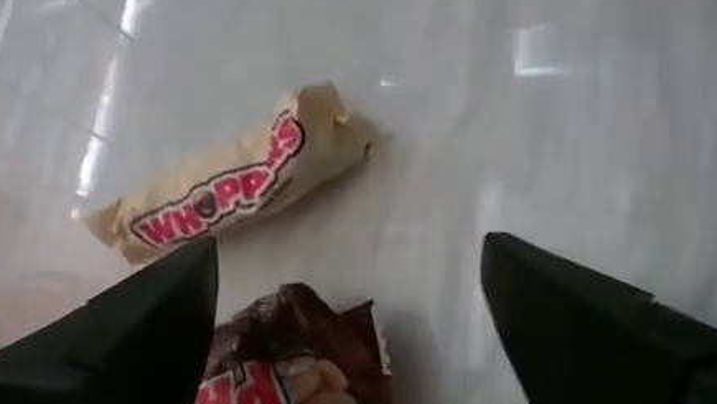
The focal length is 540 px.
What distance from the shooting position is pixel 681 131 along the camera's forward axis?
0.116 metres

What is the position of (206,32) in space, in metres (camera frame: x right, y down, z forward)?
(-0.052, -0.058, 0.176)

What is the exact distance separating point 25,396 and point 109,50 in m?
0.182

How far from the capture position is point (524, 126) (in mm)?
128

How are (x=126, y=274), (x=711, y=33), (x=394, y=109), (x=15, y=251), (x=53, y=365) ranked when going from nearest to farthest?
(x=53, y=365), (x=711, y=33), (x=394, y=109), (x=126, y=274), (x=15, y=251)

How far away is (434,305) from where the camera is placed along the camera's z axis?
0.417ft

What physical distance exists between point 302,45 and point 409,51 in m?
0.035

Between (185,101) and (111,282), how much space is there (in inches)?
2.54

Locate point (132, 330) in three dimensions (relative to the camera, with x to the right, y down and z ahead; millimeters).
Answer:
(-28, 16, 65)

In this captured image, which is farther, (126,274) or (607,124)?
(126,274)

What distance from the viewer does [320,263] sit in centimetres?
14.1

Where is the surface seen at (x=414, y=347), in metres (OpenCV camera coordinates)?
(0.012, 0.033, 0.127)

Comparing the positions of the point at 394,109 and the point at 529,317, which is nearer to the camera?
the point at 529,317

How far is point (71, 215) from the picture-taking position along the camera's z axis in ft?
0.600

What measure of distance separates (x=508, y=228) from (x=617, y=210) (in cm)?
2.2

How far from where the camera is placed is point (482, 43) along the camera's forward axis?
137mm

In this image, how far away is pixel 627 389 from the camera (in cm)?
7.3

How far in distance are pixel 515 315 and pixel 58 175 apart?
6.70 inches

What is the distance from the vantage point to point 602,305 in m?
0.079

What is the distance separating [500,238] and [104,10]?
17.9cm

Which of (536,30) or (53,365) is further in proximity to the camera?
(536,30)

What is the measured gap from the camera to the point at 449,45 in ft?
0.459

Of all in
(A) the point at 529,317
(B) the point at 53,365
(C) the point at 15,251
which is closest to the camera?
(B) the point at 53,365
